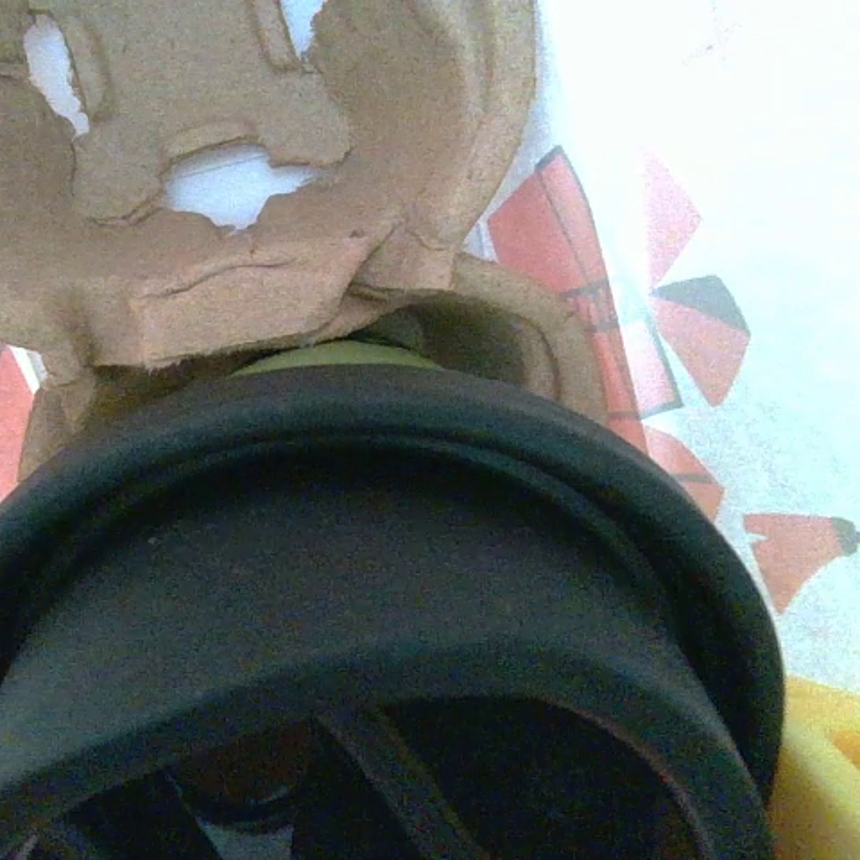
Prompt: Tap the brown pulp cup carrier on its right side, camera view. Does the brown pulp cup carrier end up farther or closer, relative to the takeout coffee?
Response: farther

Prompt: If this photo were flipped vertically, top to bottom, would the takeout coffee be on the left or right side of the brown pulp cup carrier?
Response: right

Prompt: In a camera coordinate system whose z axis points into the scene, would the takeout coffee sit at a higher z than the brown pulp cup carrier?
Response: no

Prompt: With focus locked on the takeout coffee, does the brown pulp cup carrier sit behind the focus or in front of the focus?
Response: behind the focus

